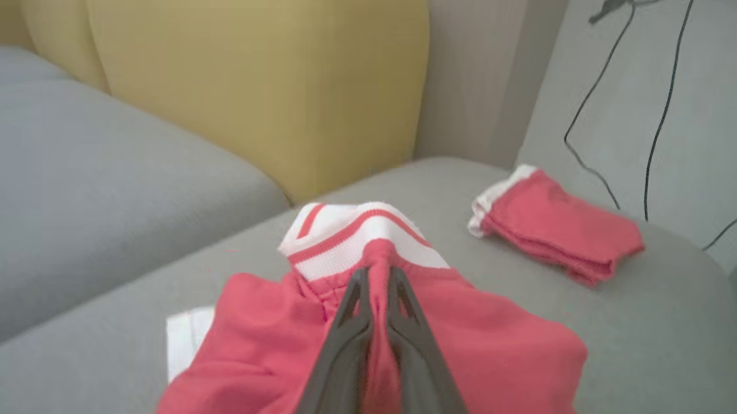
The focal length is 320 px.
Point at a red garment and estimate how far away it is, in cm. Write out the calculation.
Pixel: (565, 231)
Edges: (483, 192), (628, 256)
Size in pixels = √((628 − 483)² + (256 − 192)²) = 158 px
Physical size ≈ 15.7 cm
Depth = focal length × physical size / size in pixels = 320 × 15.7 / 158 = 31.8 cm
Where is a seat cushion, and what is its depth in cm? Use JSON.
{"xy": [58, 392], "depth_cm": 19.8}
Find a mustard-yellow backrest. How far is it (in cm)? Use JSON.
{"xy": [285, 76], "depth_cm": 50.2}
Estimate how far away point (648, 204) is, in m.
0.757
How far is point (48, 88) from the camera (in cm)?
92.1
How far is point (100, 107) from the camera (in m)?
0.797
